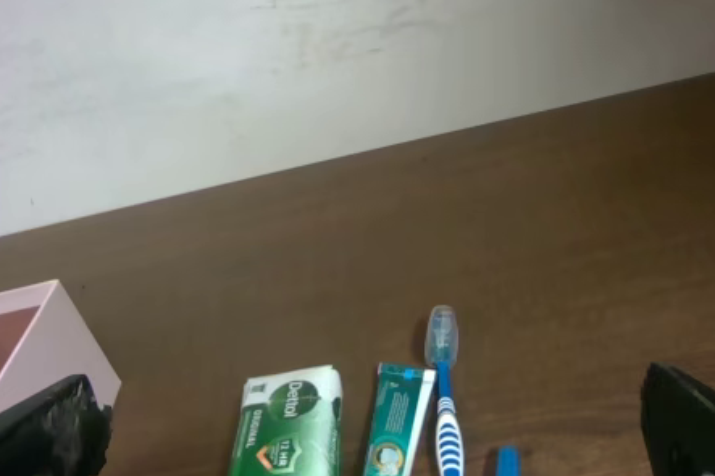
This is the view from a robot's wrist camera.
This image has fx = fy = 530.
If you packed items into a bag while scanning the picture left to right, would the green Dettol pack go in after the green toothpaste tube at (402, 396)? no
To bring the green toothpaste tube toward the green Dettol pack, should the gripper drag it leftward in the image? yes
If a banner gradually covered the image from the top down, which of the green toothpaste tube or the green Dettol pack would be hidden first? the green toothpaste tube
